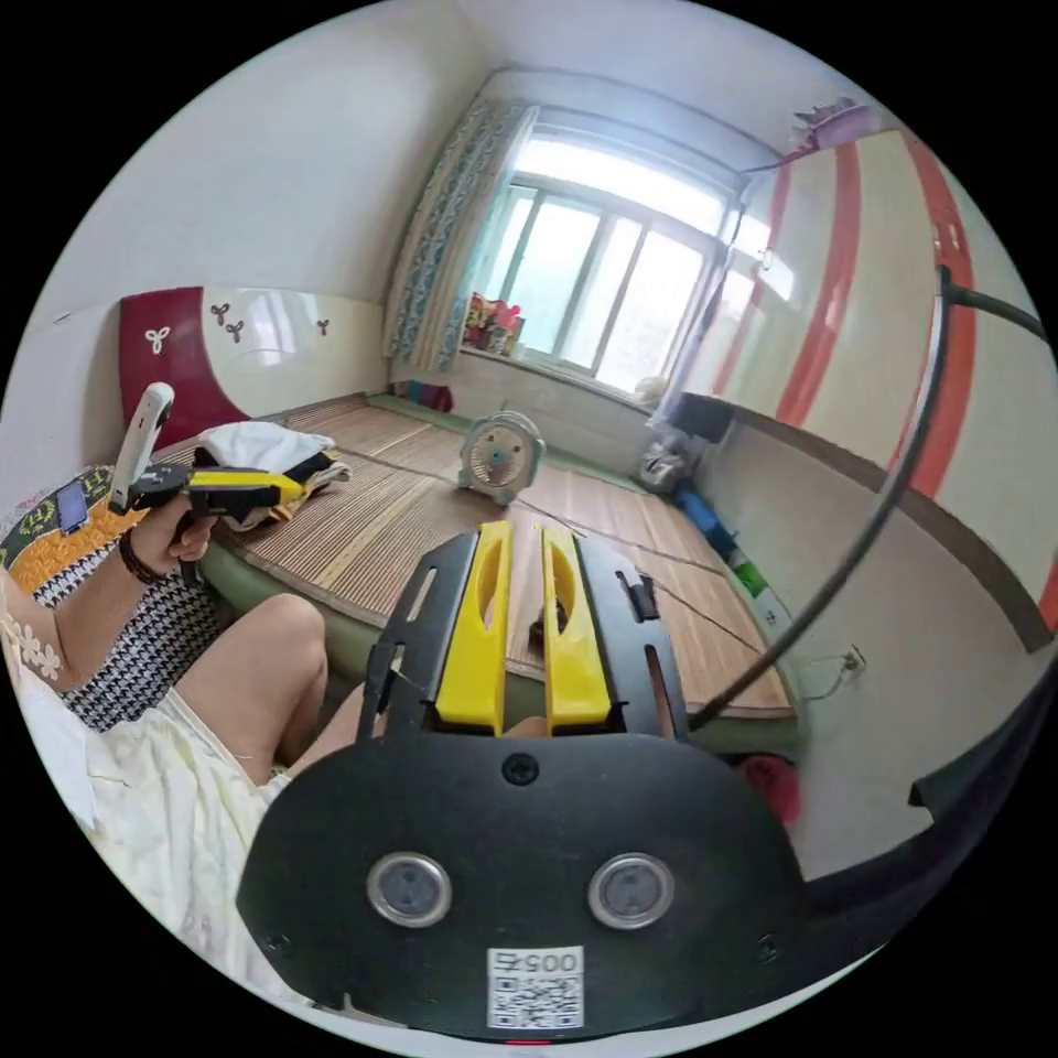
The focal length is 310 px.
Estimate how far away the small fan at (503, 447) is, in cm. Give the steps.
Actual size ≈ 34.5 cm
Edge pixels: (485, 493), (518, 414)
Size in the image = √((518 - 485)² + (493 - 414)²) = 86 px
Distance = focal length × actual size / size in the image = 310 × 34.5 / 86 = 124.4 cm
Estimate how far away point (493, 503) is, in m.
1.241
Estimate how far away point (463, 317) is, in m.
1.856
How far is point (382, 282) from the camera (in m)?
1.578
